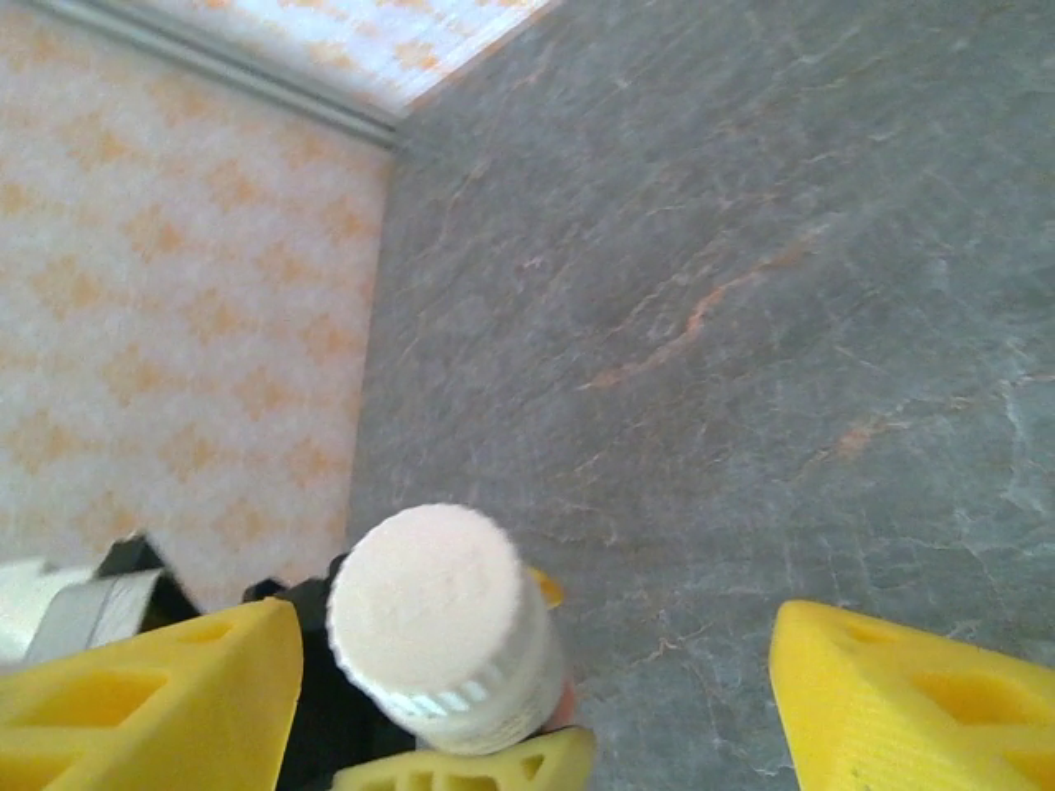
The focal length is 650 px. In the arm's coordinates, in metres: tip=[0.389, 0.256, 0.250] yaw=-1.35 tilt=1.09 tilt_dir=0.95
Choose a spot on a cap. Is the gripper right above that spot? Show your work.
Cap: pixel (432, 618)
Going straight down, the gripper lands at: (1042, 592)
Offset right in the picture ~ -0.040 m
Offset up in the picture ~ -0.001 m
Picture right, in the arm's axes = (cos(yaw), sin(yaw)) = (cos(-1.35), sin(-1.35)) = (0.219, -0.976)
Picture up, in the arm's axes = (-sin(yaw), cos(yaw)) = (0.976, 0.219)
Move = offset right * picture right + offset up * picture up = -0.040 * (0.219, -0.976) + (-0.001) * (0.976, 0.219) = (-0.010, 0.039) m
Target = tip + move = (0.389, 0.256) + (-0.010, 0.039) = (0.379, 0.295) m
Distance to move = sqrt((-0.010)**2 + 0.039**2) = 0.040 m
Lined up (within 0.02 m)? 0.040 >= 0.02, so no
